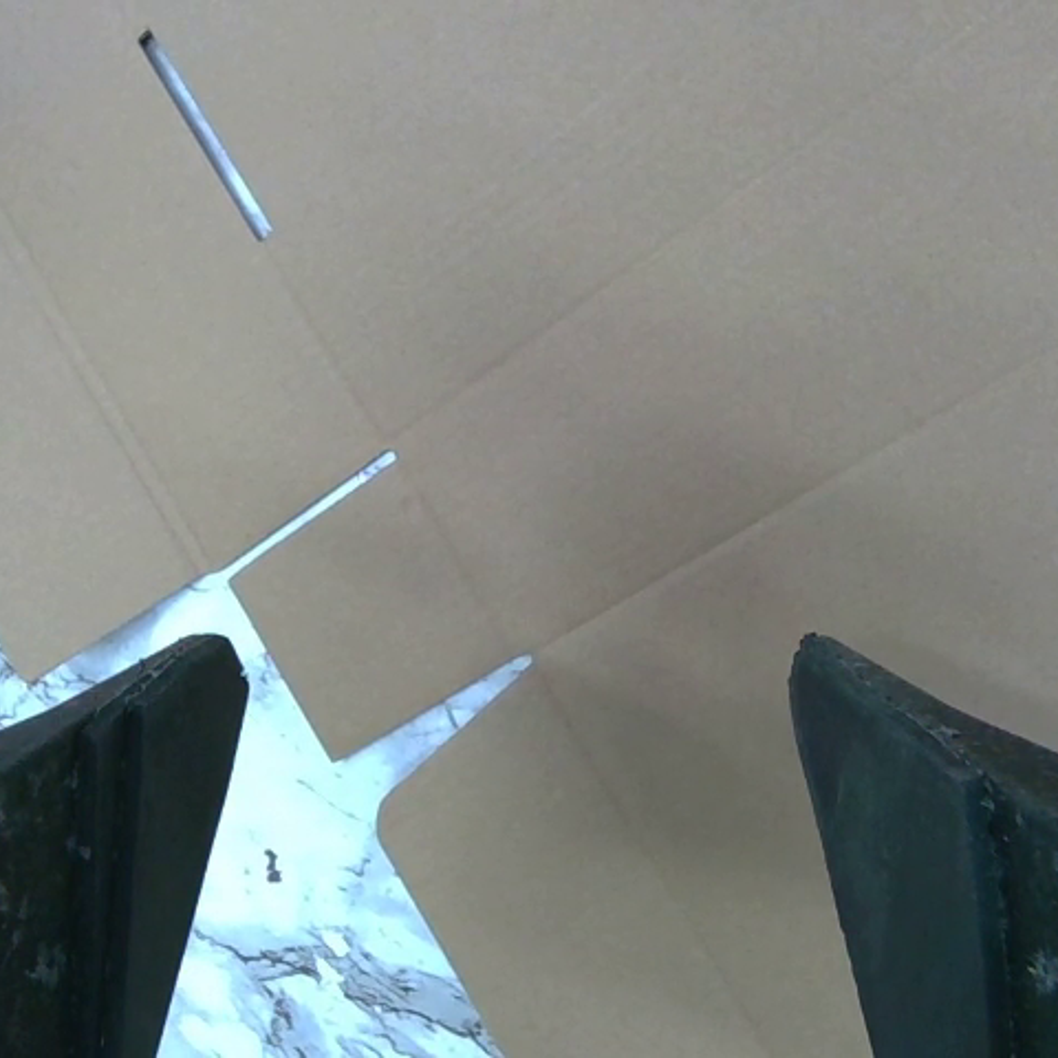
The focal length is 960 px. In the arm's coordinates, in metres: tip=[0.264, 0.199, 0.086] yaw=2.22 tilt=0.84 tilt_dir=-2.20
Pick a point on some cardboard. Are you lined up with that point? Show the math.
Cardboard: at (900, 325)
Where the gripper would land, going straight down: (623, 595)
Offset right in the image ~ 0.059 m
Offset up in the image ~ 0.057 m
Image right, in the arm's axes = (cos(yaw), sin(yaw)) = (cos(2.22), sin(2.22)) = (-0.605, 0.797)
Image up, in the arm's axes = (-sin(yaw), cos(yaw)) = (-0.797, -0.605)
Move = offset right * image right + offset up * image up = 0.059 * (-0.605, 0.797) + 0.057 * (-0.797, -0.605) = (-0.081, 0.013) m
New position = tip + move = (0.264, 0.199) + (-0.081, 0.013) = (0.183, 0.212) m
Length of the move = sqrt((-0.081)**2 + 0.013**2) = 0.082 m
Lined up (within 0.02 m)? 0.082 >= 0.02, so no
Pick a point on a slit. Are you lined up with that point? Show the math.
Slit: at (146, 42)
Where the gripper would land, going straight down: (623, 595)
Offset right in the image ~ -0.122 m
Offset up in the image ~ 0.138 m
Image right, in the arm's axes = (cos(yaw), sin(yaw)) = (cos(2.22), sin(2.22)) = (-0.605, 0.797)
Image up, in the arm's axes = (-sin(yaw), cos(yaw)) = (-0.797, -0.605)
Move = offset right * image right + offset up * image up = -0.122 * (-0.605, 0.797) + 0.138 * (-0.797, -0.605) = (-0.036, -0.181) m
New position = tip + move = (0.264, 0.199) + (-0.036, -0.181) = (0.228, 0.018) m
Length of the move = sqrt((-0.036)**2 + (-0.181)**2) = 0.185 m
Lined up (within 0.02 m)? 0.185 >= 0.02, so no
